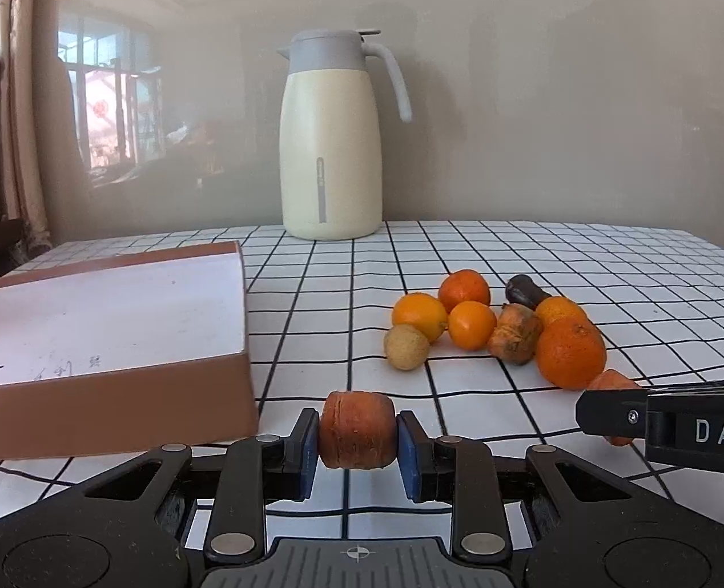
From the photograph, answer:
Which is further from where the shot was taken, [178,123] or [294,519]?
[178,123]

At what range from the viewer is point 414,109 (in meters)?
0.60

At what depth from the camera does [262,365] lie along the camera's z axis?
0.26 m

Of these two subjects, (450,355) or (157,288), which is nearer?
(450,355)

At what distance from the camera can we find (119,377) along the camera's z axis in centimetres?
16.2

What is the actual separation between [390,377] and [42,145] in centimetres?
78.3

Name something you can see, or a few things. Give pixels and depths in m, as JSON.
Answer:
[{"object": "open brown box", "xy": [72, 346], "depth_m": 0.273}, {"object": "shrivelled fruit", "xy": [357, 431], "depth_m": 0.135}]

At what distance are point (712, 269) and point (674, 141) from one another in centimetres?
31.2

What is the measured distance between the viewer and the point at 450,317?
26.8 centimetres

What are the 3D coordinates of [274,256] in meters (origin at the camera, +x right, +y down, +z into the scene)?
(-0.100, -0.044, 0.481)

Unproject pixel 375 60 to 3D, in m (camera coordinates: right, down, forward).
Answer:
(0.019, -0.326, 0.532)

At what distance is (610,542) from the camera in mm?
53

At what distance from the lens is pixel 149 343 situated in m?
0.28

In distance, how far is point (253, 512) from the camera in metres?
0.07

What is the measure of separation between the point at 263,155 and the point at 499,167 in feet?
1.20

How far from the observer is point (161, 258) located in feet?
1.14

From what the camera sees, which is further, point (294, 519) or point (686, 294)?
point (686, 294)

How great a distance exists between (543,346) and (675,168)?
673mm
